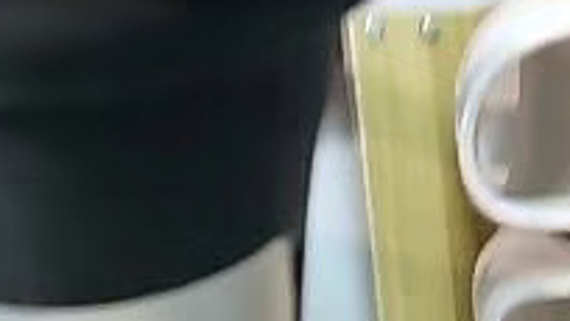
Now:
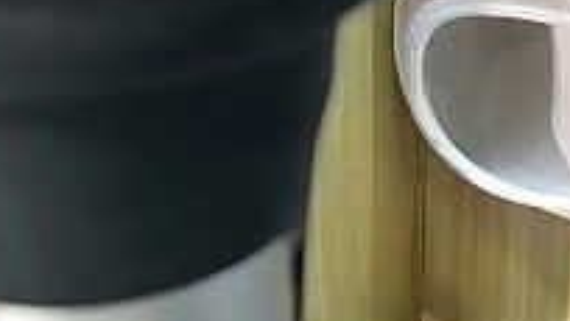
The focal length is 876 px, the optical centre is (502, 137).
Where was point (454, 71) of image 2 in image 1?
out of view
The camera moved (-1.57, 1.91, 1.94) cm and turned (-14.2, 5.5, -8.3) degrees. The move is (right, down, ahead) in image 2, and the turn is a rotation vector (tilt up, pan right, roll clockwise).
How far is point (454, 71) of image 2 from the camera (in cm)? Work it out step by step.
In image 1: out of view, so can't triangulate
Estimated depth ≈ 35.2 cm
